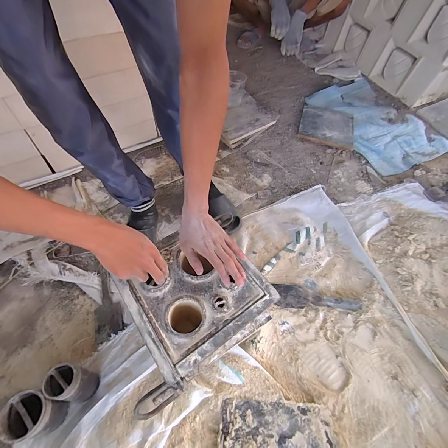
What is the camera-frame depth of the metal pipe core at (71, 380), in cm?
50.0
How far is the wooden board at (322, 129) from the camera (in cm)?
110.9
